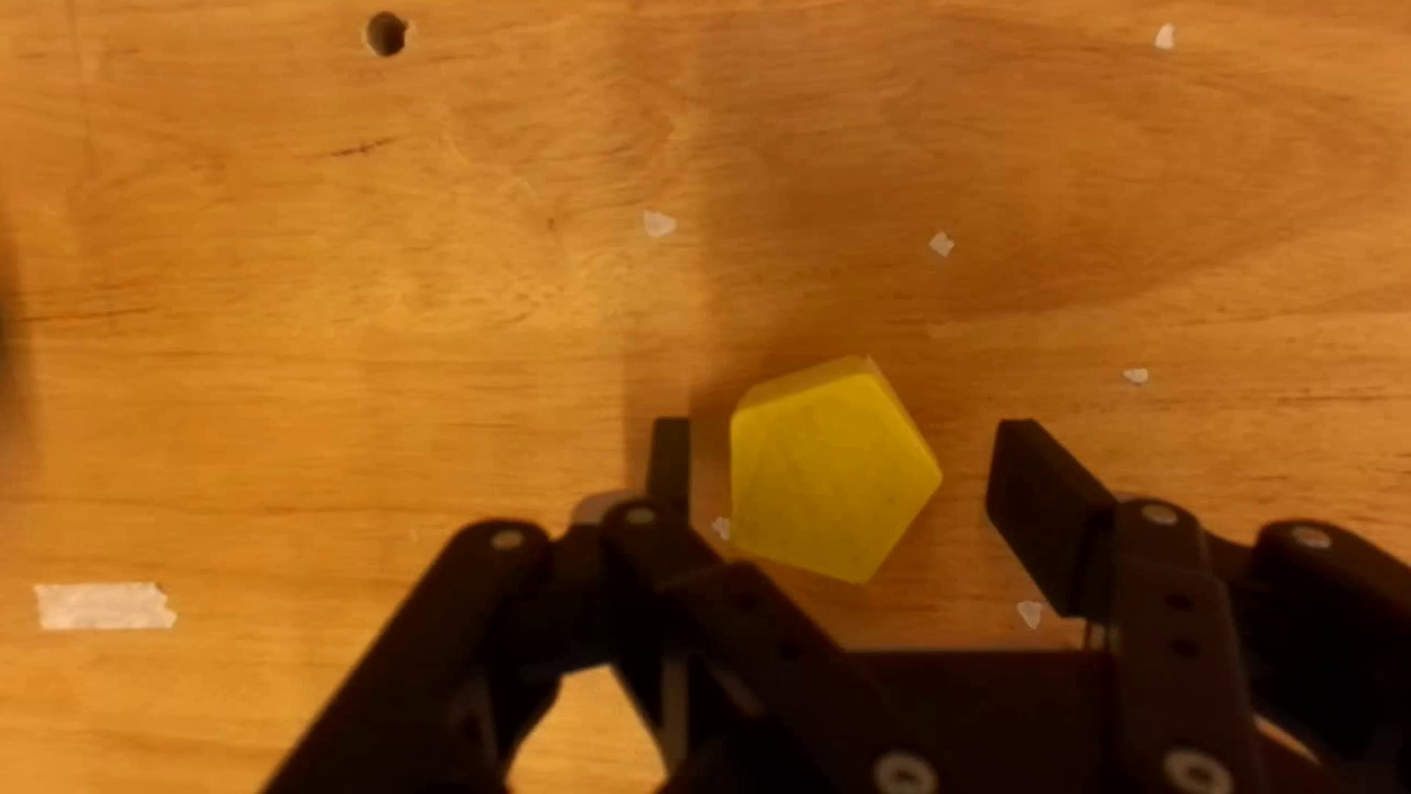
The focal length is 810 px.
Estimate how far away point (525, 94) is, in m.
0.189
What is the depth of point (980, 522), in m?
0.190
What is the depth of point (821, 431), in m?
0.165
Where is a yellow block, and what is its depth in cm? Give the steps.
Pixel: (835, 472)
Endpoints: (836, 361), (836, 577)
Size in the image = 577 - 361 = 216 px
Physical size ≈ 4.7 cm
Depth = focal length * physical size / size in the image = 810 * 4.7 / 216 = 17.6 cm
